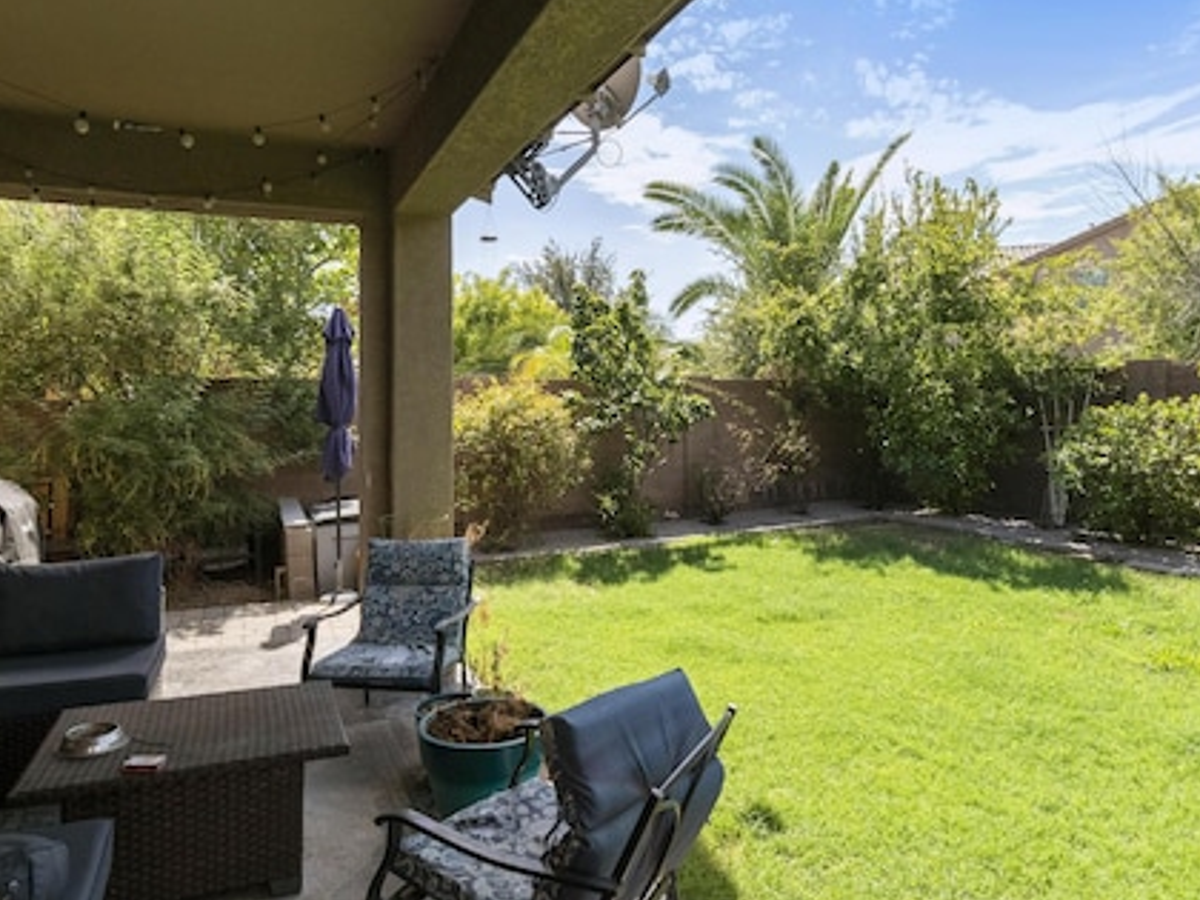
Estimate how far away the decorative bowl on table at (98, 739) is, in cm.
262.5
